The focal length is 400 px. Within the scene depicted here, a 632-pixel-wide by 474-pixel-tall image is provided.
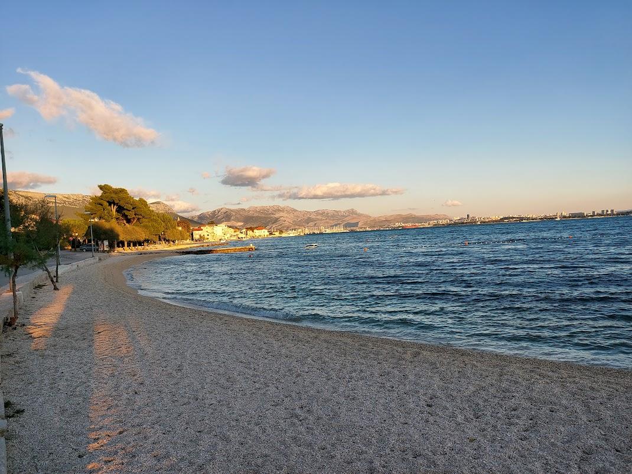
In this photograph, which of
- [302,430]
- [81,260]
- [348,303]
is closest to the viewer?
[302,430]

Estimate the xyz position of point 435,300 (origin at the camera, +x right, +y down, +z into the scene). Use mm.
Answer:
(6181, 3313, 20859)

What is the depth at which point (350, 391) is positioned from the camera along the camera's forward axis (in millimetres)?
7797

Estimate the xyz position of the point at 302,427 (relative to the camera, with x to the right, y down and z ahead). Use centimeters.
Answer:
(-21, 294, 618)

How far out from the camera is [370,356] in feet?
34.7

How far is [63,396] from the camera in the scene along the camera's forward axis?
750 centimetres

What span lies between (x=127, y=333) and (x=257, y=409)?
816 centimetres

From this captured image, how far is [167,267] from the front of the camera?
53.8 metres

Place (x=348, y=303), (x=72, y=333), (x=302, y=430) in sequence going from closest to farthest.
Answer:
1. (x=302, y=430)
2. (x=72, y=333)
3. (x=348, y=303)

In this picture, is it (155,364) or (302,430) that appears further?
(155,364)

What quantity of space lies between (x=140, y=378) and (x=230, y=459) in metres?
4.31

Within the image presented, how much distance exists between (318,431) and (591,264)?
117 feet

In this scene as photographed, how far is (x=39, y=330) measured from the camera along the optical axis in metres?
13.3

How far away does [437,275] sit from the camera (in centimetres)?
3228

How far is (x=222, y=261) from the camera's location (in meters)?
65.2

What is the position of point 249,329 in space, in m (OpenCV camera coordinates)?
(-2.34, 3.27, 14.15)

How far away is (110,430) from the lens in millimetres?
6129

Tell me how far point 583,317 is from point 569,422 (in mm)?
11372

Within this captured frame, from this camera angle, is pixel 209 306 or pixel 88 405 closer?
pixel 88 405

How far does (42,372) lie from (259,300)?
49.0 ft

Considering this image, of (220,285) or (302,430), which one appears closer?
(302,430)

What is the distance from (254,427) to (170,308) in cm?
1423

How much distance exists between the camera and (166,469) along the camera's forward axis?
502 cm
